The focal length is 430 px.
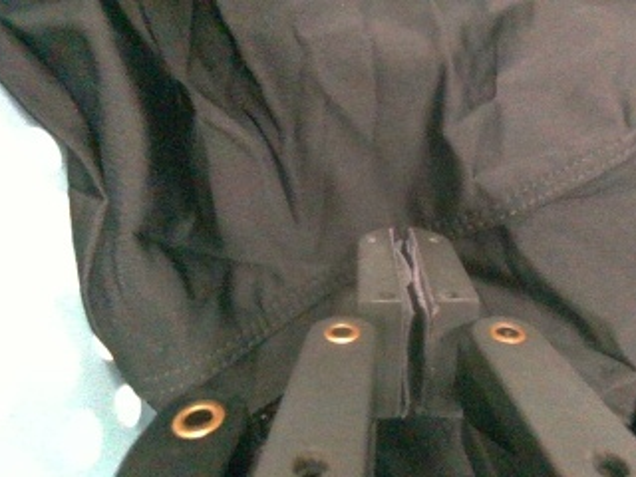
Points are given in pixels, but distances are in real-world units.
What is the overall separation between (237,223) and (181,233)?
0.016 m

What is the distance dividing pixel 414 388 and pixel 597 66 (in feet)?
0.364

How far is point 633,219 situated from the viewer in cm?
12.9

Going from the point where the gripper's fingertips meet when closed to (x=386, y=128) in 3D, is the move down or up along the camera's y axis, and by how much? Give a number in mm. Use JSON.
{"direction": "up", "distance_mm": 40}

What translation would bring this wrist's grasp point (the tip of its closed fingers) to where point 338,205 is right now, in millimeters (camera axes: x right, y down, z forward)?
(-14, -18, 21)

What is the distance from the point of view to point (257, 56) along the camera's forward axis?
0.114 m

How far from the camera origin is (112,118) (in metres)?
0.113

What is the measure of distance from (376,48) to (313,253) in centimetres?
6.2

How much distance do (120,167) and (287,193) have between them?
4.5 centimetres

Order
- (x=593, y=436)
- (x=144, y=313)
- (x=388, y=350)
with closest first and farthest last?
1. (x=593, y=436)
2. (x=388, y=350)
3. (x=144, y=313)

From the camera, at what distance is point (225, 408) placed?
0.198ft

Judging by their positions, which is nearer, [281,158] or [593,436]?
[593,436]

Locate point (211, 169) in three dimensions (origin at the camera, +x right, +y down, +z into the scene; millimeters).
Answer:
(-29, -19, 122)

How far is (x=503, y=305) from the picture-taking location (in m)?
0.134

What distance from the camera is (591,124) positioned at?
0.403ft

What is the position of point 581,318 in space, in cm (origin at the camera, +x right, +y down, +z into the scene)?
(8.7, 2.7, 13.5)

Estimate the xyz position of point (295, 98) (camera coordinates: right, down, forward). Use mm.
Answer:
(-6, -39, 120)

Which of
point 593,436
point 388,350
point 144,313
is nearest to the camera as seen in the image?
point 593,436

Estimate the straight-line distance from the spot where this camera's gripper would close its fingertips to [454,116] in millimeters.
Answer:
49

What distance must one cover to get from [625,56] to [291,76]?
102 mm

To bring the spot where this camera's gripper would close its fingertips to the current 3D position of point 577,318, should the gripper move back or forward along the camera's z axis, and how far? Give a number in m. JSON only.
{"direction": "forward", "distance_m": 0.023}

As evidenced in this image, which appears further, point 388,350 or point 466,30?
point 466,30

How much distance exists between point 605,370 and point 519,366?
0.098 metres

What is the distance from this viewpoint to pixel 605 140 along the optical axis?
0.123 m

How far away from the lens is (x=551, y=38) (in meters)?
0.122

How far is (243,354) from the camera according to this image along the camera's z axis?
0.415ft
